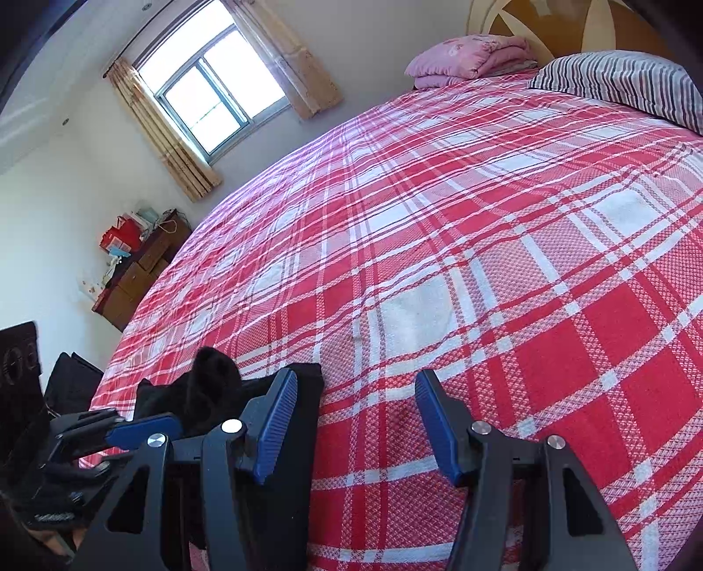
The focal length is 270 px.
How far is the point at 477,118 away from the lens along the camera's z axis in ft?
1.248

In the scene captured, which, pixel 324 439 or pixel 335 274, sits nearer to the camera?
pixel 324 439

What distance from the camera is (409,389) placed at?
0.432 ft

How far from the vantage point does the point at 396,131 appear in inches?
20.58

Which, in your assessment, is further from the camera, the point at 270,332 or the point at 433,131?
the point at 433,131

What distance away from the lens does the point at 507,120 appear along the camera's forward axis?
326 millimetres

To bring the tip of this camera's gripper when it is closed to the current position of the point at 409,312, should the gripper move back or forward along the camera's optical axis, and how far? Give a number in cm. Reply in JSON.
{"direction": "forward", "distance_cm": 3.2}

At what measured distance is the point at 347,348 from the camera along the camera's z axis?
0.179m

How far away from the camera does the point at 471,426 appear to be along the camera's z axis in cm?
7.4

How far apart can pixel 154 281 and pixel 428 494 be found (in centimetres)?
236.7

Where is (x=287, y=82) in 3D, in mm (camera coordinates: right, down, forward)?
(-488, -1627, 1483)

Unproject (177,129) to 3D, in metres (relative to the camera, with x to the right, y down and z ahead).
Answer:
(-1.538, -1.514, 1.641)

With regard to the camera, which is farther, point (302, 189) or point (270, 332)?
point (302, 189)

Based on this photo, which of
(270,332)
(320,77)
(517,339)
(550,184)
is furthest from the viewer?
(320,77)

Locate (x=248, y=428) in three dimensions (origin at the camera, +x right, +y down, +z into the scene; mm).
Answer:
(-33, 40, 75)

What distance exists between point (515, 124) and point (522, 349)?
0.403 metres

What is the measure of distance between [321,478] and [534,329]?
13.1cm

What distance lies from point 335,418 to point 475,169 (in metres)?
0.290

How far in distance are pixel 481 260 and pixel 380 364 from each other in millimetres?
86

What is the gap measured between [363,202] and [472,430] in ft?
1.053

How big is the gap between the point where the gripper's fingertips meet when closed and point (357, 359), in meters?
0.039

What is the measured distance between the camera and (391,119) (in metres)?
0.673

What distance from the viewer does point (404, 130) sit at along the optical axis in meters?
0.508

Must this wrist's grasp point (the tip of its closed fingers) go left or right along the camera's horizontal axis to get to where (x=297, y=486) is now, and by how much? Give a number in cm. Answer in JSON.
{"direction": "left", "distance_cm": 3.0}

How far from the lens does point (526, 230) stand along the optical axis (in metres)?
0.142

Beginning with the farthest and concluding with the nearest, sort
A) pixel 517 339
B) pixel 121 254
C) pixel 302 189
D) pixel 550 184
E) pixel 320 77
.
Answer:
pixel 121 254
pixel 320 77
pixel 302 189
pixel 550 184
pixel 517 339

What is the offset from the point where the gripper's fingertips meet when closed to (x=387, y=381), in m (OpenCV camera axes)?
(0.018, 0.007, 0.013)
